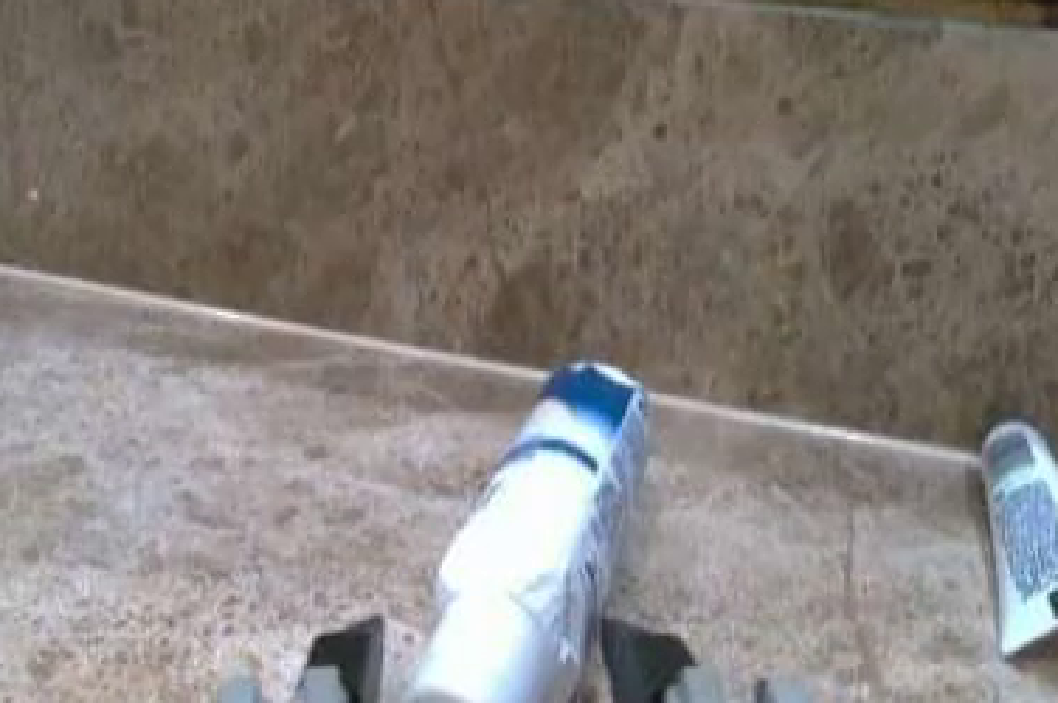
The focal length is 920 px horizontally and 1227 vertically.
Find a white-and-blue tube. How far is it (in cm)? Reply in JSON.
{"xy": [533, 549], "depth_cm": 22.8}
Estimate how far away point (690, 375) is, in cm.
36.6
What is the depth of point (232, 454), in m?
0.325
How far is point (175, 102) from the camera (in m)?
0.397
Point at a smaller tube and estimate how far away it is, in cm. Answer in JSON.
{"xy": [1042, 532], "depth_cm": 26.9}
